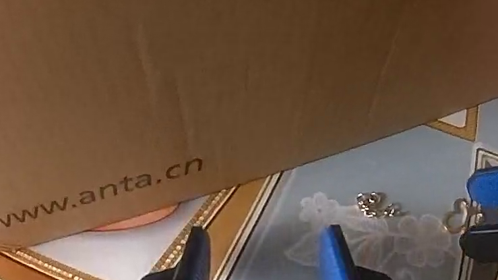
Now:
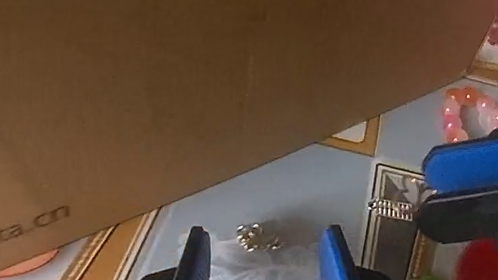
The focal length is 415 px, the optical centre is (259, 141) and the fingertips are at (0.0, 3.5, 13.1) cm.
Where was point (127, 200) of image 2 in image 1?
[258, 159]
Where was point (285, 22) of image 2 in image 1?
[428, 6]
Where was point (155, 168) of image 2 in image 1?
[292, 130]
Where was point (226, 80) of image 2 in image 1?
[372, 53]
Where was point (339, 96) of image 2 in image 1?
[449, 84]
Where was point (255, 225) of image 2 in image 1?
[373, 193]
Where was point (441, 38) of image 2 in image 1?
out of view
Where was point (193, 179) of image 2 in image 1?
[320, 146]
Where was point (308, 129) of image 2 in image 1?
[421, 111]
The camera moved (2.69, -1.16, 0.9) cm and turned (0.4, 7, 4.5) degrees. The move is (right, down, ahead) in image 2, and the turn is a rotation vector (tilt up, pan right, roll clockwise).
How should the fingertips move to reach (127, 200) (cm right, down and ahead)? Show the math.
Match in image 1: (258, 159)
Lens distortion: too large to triangulate
Estimated depth ≈ 13.5 cm
Right of the camera ≈ -4.5 cm
Down from the camera ≈ 2.0 cm
Offset = (right, down, depth) - fingertips = (-4.5, 2.0, 13.5) - (0.0, 3.5, 13.1) = (-4.5, -1.5, 0.4) cm
Between the fingers? maybe
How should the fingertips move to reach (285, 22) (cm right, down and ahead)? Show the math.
Match in image 1: (428, 6)
Lens distortion: too large to triangulate
Estimated depth ≈ 11.1 cm
Right of the camera = (x - centre x) × depth / focal length = (285 - 259) × 11.1 / 415 = 0.7 cm
Down from the camera = (y - centre y) × depth / focal length = (22 - 141) × 11.1 / 415 = -3.2 cm
Offset = (right, down, depth) - fingertips = (0.7, -3.2, 11.1) - (0.0, 3.5, 13.1) = (0.7, -6.7, -2.0) cm
Between the fingers? no
